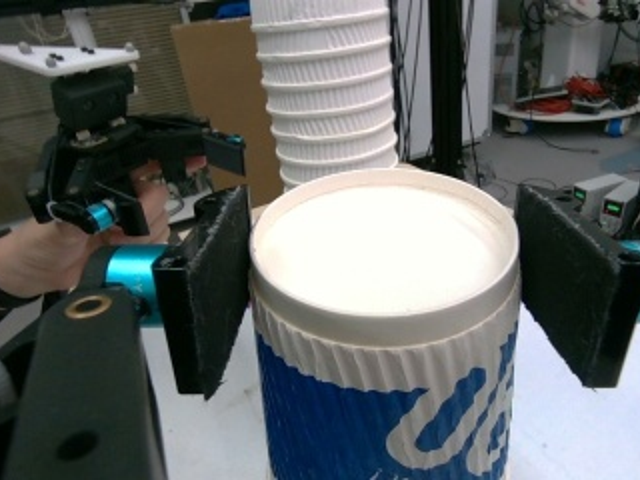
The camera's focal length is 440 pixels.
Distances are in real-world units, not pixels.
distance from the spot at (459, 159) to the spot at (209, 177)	1.29 meters
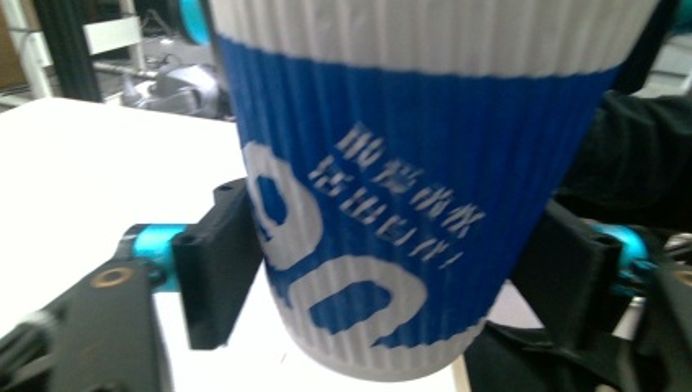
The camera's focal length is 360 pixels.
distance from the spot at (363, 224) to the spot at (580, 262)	0.05 meters
